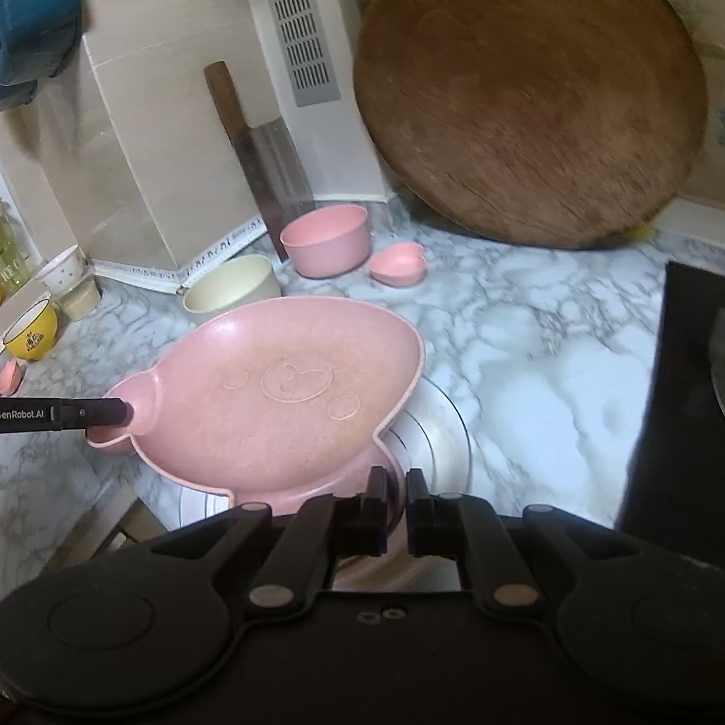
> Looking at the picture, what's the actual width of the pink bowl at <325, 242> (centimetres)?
9.9 centimeters.
